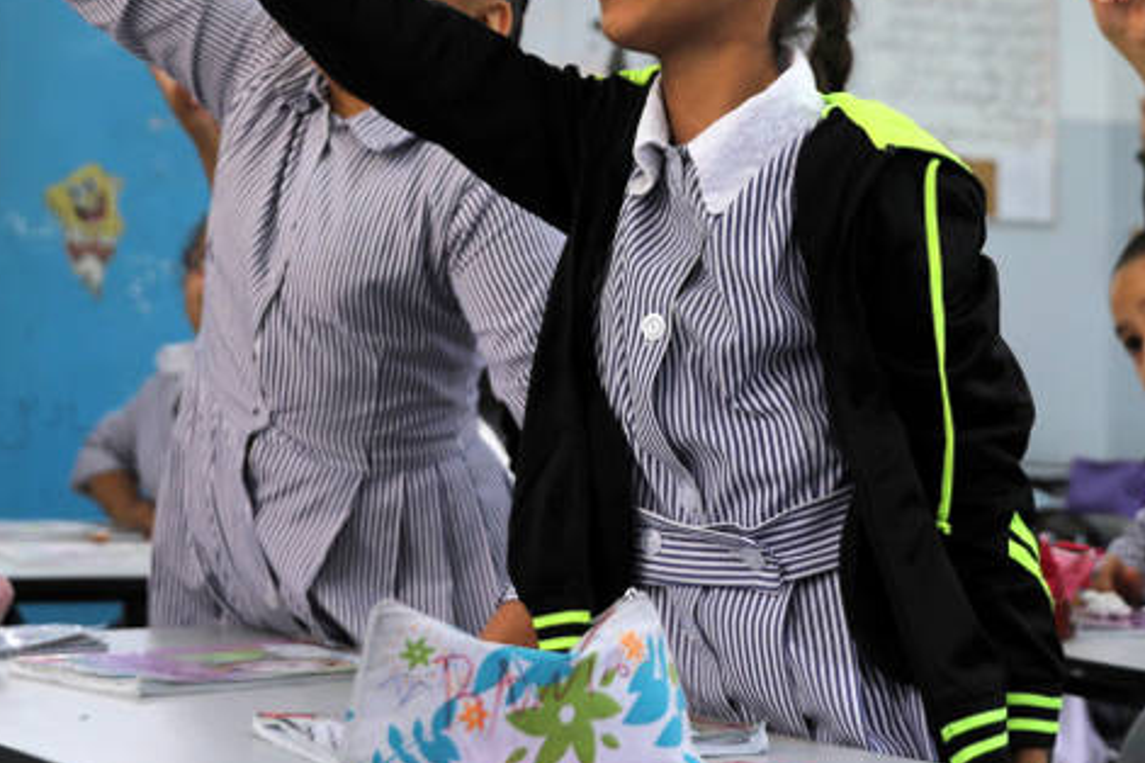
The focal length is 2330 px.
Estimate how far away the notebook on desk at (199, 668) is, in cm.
185.3
